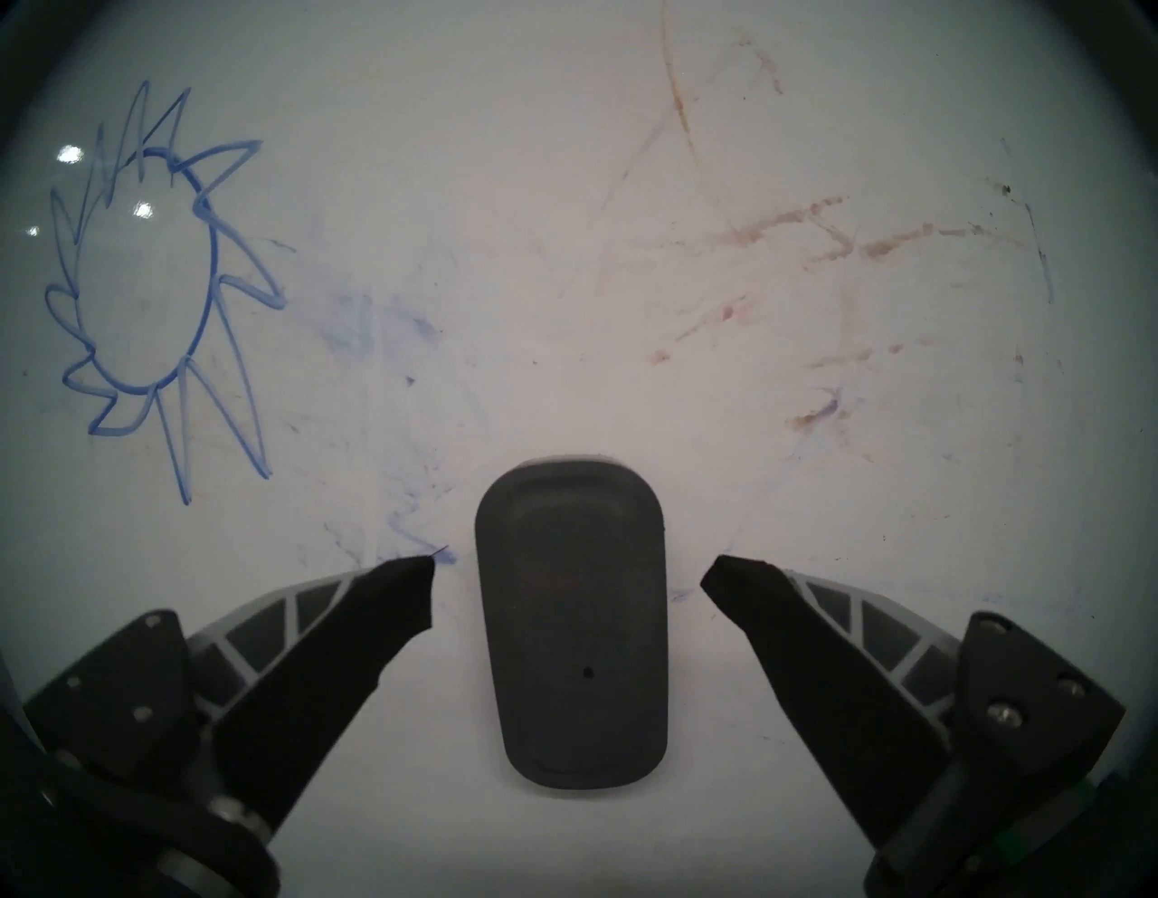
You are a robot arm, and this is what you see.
Q1. 4 centimetres: is the dark grey eraser seen at [569, 621] wider than that? Return JSON.
A1. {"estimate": true}

Q2. Tell me the distance between the camera and the dark grey eraser seen at [569, 621]. Measure in centimetres. Return JSON.
A2. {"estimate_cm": 13.7}

